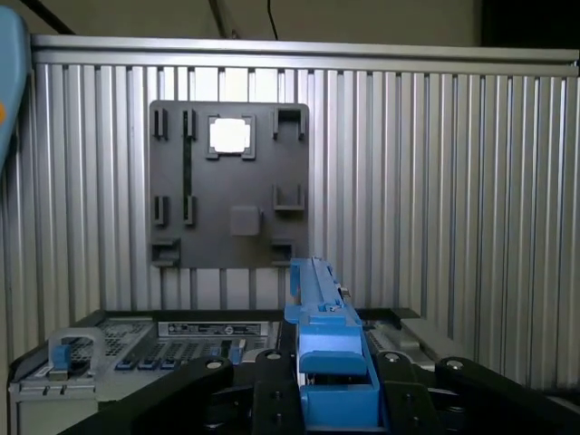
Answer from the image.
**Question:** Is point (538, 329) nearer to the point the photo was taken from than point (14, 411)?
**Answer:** no

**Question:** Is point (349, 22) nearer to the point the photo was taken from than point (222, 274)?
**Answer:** no

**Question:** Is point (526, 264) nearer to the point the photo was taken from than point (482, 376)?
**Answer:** no

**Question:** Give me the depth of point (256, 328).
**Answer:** 46.8 centimetres

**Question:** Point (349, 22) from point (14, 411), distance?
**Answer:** 140.9 centimetres

